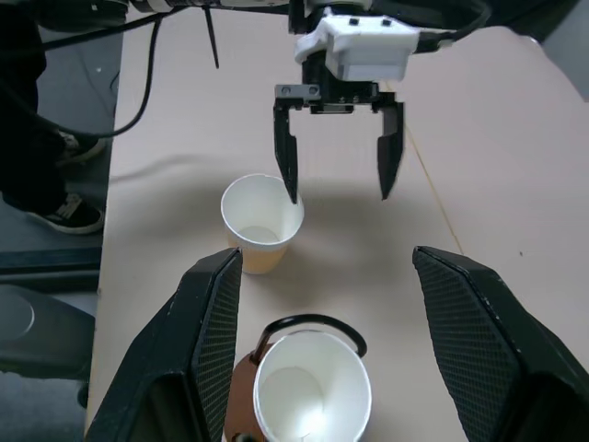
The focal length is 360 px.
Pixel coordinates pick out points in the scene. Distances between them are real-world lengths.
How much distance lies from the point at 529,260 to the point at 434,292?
17.34 inches

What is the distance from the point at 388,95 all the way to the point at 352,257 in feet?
0.596

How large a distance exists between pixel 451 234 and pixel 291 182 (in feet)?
0.854

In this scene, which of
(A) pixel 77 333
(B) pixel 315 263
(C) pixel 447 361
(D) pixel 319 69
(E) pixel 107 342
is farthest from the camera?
(A) pixel 77 333

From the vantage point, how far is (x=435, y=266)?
0.092 m

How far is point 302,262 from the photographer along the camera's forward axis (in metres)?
0.385

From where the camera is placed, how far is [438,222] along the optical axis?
17.72 inches

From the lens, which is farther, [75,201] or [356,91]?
[75,201]

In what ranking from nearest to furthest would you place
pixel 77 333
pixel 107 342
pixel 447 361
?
pixel 447 361
pixel 107 342
pixel 77 333

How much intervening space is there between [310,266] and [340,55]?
235mm

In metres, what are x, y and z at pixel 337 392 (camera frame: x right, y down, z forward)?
(0.036, 0.130, 0.275)

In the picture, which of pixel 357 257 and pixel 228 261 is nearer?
pixel 228 261

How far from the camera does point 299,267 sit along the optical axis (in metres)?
0.382

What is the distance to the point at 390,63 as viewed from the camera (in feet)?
0.641

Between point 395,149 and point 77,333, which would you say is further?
point 77,333

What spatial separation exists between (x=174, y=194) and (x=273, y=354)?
22.4 cm

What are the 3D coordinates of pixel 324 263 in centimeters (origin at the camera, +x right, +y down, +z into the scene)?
(3.7, 4.5, 38.9)

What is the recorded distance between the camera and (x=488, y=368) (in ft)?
0.220

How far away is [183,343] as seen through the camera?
6.3cm

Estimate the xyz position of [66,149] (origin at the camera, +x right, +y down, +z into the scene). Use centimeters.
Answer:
(-67.4, -21.7, 109.0)

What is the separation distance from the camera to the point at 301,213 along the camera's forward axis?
0.319 metres

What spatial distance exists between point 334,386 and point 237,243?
0.139m

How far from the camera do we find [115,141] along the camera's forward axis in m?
0.428
